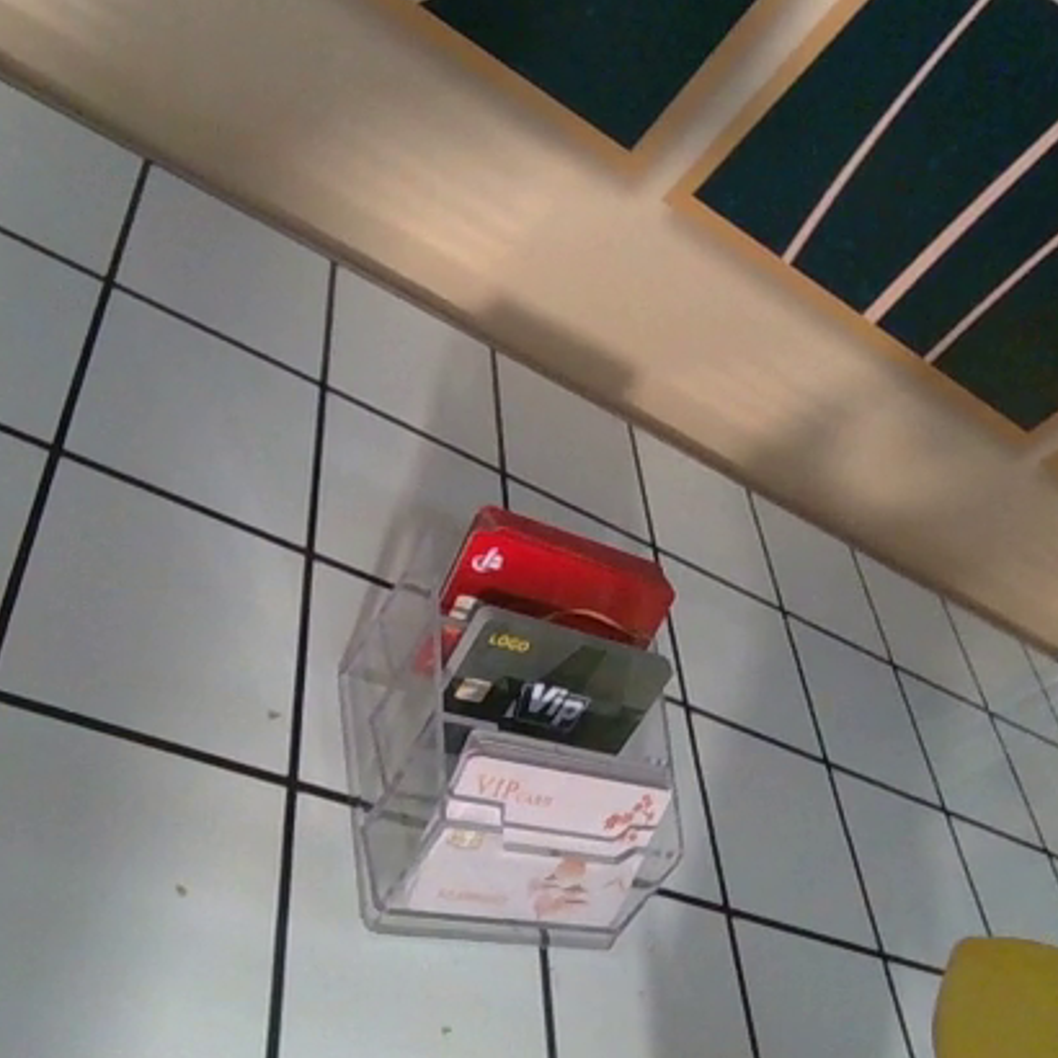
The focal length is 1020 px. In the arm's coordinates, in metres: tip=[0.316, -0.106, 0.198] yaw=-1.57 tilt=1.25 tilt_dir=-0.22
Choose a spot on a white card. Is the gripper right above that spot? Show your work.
White card: at (550, 811)
Spot straight below the gripper: below the picture
Gap right in the picture ≈ 0.143 m
Gap up in the picture ≈ 0.133 m
Picture right, in the arm's axes = (cos(yaw), sin(yaw)) = (cos(-1.57), sin(-1.57)) = (0.001, -1.000)
Picture up, in the arm's axes = (-sin(yaw), cos(yaw)) = (1.000, 0.001)
Move = gap right × picture right + gap up × picture up = 0.143 × (0.001, -1.000) + 0.133 × (1.000, 0.001) = (0.133, -0.143) m
New position = tip + move = (0.316, -0.106) + (0.133, -0.143) = (0.449, -0.249) m
Length of the move = √(0.133² + (-0.143)²) = 0.195 m
Lined up (within 0.02 m)? 0.195 ≥ 0.02, so no
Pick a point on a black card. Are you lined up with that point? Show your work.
Black card: at (556, 698)
Spot straight below the gripper: below the picture
Gap right in the picture ≈ 0.144 m
Gap up in the picture ≈ 0.175 m
Picture right, in the arm's axes = (cos(yaw), sin(yaw)) = (cos(-1.57), sin(-1.57)) = (0.001, -1.000)
Picture up, in the arm's axes = (-sin(yaw), cos(yaw)) = (1.000, 0.001)
Move = gap right × picture right + gap up × picture up = 0.144 × (0.001, -1.000) + 0.175 × (1.000, 0.001) = (0.175, -0.144) m
New position = tip + move = (0.316, -0.106) + (0.175, -0.144) = (0.491, -0.250) m
Length of the move = √(0.175² + (-0.144)²) = 0.227 m
Lined up (within 0.02 m)? 0.227 ≥ 0.02, so no
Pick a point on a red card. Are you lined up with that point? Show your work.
Red card: at (556, 579)
Spot straight below the gripper: below the picture
Gap right in the picture ≈ 0.127 m
Gap up in the picture ≈ 0.203 m
Picture right, in the arm's axes = (cos(yaw), sin(yaw)) = (cos(-1.57), sin(-1.57)) = (0.001, -1.000)
Picture up, in the arm's axes = (-sin(yaw), cos(yaw)) = (1.000, 0.001)
Move = gap right × picture right + gap up × picture up = 0.127 × (0.001, -1.000) + 0.203 × (1.000, 0.001) = (0.203, -0.127) m
New position = tip + move = (0.316, -0.106) + (0.203, -0.127) = (0.519, -0.233) m
Length of the move = √(0.203² + (-0.127)²) = 0.239 m
Lined up (within 0.02 m)? 0.239 ≥ 0.02, so no
